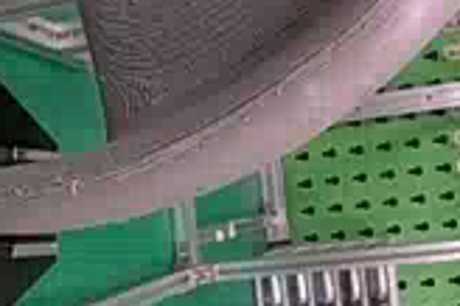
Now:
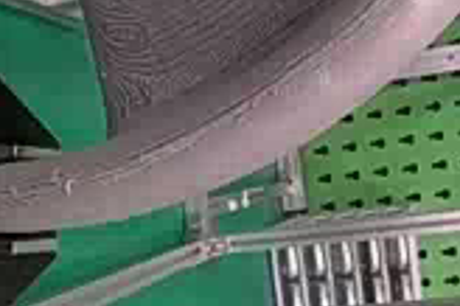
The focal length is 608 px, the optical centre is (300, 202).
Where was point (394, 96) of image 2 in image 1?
[375, 133]
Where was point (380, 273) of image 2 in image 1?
[360, 302]
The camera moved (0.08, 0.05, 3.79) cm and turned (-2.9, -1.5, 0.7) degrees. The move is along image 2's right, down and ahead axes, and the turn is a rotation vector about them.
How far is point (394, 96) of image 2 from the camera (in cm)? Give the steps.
Same point in image 1: (375, 133)
Lens distortion: small
Without the rotation = (375, 133) rotated by (2.9, 1.5, -0.7) degrees = (391, 100)
Shift in y = 100 - 96 = 4 px, too small to triangulate
Estimated depth: about 103.0 cm
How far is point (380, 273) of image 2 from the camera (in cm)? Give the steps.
Same point in image 1: (360, 302)
Lens distortion: small
Without the rotation = (360, 302) rotated by (2.9, 1.5, -0.7) degrees = (377, 270)
Shift in x = 377 - 380 = -3 px, too small to triangulate
Estimated depth: about 94.1 cm
